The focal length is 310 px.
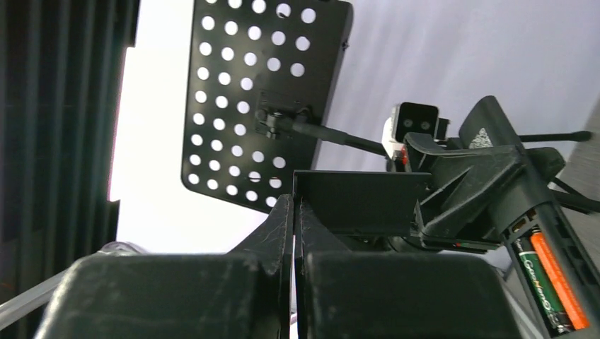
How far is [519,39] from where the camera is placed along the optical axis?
22.64 inches

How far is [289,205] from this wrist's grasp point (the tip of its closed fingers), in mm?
20

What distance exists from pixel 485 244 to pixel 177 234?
749mm

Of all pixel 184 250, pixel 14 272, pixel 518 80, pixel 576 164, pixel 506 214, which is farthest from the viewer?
pixel 14 272

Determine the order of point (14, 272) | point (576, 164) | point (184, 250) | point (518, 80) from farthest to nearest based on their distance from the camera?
point (14, 272) → point (184, 250) → point (518, 80) → point (576, 164)

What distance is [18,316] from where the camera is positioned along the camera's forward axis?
607 millimetres

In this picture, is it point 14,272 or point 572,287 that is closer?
point 572,287

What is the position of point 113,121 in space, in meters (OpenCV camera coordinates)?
(-1.318, -0.346, 2.125)

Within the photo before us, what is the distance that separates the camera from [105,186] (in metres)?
2.187

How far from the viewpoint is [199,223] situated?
0.776m

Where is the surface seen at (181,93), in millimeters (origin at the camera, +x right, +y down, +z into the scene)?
(-277, -178, 703)

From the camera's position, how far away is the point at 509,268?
0.602 metres

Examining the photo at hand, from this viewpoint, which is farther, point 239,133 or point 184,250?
point 184,250

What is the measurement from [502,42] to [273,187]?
1.714 feet

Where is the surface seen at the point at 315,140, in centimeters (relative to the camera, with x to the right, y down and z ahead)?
(2.4, -5.4, 55.4)

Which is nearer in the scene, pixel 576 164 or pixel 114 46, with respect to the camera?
pixel 576 164

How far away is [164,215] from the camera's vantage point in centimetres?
79.2

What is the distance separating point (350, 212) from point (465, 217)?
9.1 cm

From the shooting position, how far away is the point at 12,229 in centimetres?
171.3

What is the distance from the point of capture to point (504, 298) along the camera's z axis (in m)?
0.033

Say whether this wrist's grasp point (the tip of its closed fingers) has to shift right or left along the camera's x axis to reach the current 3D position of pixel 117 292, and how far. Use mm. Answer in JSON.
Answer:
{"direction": "left", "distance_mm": 16}

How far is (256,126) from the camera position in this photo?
56.3 centimetres

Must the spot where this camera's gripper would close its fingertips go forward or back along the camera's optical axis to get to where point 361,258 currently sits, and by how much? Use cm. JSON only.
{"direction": "back", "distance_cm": 11.4}

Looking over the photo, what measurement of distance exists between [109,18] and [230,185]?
1.975 metres

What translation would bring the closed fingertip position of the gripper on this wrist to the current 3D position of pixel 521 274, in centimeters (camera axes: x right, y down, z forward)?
(11.5, 3.6, 0.5)

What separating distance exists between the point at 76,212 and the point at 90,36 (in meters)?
1.125

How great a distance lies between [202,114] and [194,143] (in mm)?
62
